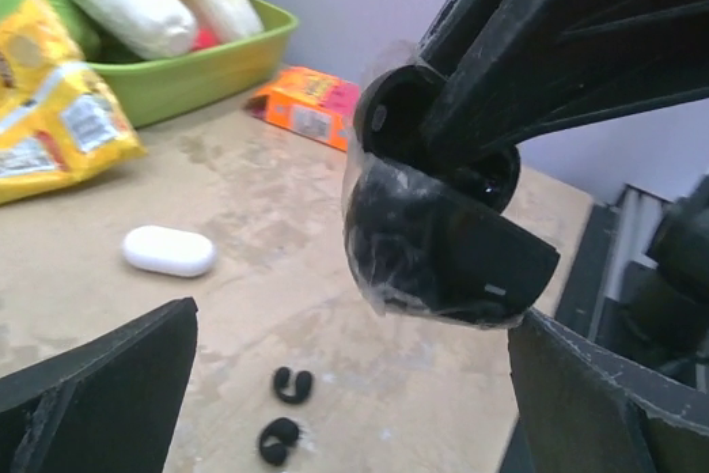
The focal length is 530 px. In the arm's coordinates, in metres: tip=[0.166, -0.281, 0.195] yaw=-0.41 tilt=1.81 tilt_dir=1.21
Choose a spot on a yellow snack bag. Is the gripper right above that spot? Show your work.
Yellow snack bag: at (30, 124)
Going straight down, the gripper lands at: (348, 318)
Offset right in the picture ≈ -0.269 m
Offset up in the picture ≈ 0.317 m
Picture right, in the arm's axes = (cos(yaw), sin(yaw)) = (cos(-0.41), sin(-0.41)) = (0.917, -0.399)
Picture up, in the arm's axes = (-sin(yaw), cos(yaw)) = (0.399, 0.917)
Move = offset right * picture right + offset up * picture up = -0.269 * (0.917, -0.399) + 0.317 * (0.399, 0.917) = (-0.120, 0.398) m
Target = tip + move = (0.166, -0.281) + (-0.120, 0.398) = (0.046, 0.117) m
Length of the move = sqrt((-0.120)^2 + 0.398^2) = 0.416 m
Lined up (within 0.02 m)? 0.416 >= 0.02, so no
